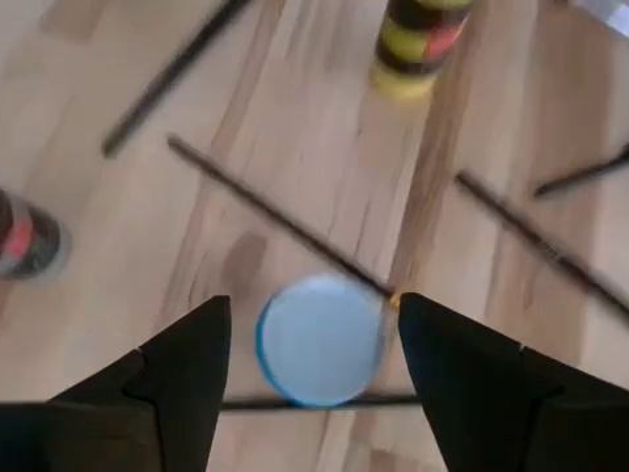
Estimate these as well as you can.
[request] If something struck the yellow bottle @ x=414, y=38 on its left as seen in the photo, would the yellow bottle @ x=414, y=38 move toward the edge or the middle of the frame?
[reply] The edge.
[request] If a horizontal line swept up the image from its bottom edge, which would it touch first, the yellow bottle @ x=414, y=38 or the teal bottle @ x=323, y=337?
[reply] The teal bottle.
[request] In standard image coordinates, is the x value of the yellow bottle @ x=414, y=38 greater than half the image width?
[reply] Yes.
